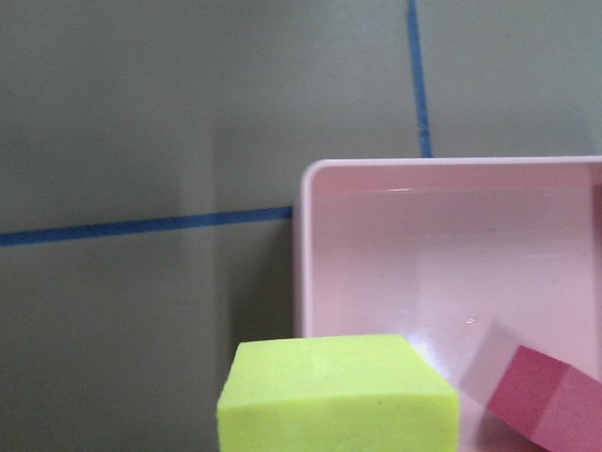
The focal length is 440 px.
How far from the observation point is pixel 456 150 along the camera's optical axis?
386 millimetres

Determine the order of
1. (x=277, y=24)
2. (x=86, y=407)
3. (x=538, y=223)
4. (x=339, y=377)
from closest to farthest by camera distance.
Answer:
(x=339, y=377), (x=86, y=407), (x=277, y=24), (x=538, y=223)

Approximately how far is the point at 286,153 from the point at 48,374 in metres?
0.247

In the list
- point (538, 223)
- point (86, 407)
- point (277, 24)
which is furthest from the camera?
point (538, 223)

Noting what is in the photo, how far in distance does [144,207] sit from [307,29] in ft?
0.652

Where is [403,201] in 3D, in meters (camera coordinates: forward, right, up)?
(0.373, 0.086, 0.023)

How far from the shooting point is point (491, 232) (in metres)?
0.385

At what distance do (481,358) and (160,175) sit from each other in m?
0.310

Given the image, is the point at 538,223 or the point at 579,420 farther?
the point at 538,223

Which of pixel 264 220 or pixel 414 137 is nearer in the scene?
pixel 264 220

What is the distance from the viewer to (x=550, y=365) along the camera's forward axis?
13.58 inches

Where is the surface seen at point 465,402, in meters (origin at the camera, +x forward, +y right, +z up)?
(0.377, 0.141, -0.150)

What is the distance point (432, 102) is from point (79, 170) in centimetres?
29.6

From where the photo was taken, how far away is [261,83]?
0.359 metres

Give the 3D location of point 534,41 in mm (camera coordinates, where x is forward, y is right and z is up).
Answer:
(402, 215, 172)

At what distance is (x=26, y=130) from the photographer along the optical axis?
32.7cm

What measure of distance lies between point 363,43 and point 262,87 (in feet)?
0.316

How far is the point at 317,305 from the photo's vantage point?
1.174ft

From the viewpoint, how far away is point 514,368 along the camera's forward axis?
1.238ft

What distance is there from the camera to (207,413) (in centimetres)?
34.2

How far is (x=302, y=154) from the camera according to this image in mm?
362

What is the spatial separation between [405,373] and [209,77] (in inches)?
11.34

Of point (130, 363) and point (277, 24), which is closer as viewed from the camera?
point (130, 363)
